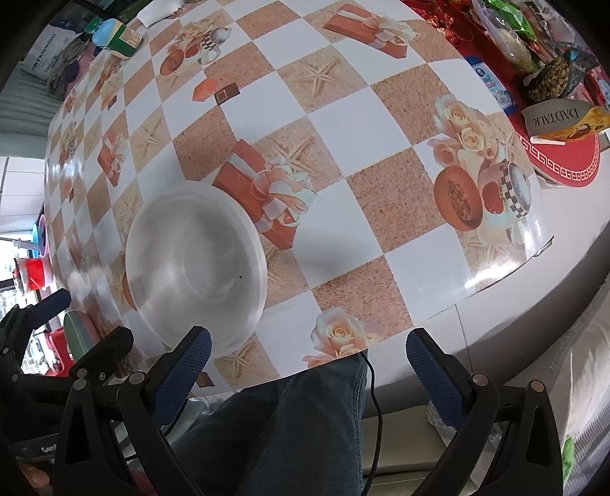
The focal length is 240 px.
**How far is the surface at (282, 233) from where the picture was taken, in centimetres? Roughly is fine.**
Looks like 19 centimetres.

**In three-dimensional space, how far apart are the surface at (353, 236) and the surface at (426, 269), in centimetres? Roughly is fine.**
Close to 7 centimetres.

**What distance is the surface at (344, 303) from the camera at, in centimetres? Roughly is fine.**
I'd estimate 19 centimetres.

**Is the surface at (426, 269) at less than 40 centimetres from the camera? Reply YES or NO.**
YES

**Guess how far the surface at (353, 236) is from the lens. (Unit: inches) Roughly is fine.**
7 inches from the camera.

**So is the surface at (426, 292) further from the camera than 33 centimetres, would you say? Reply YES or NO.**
NO

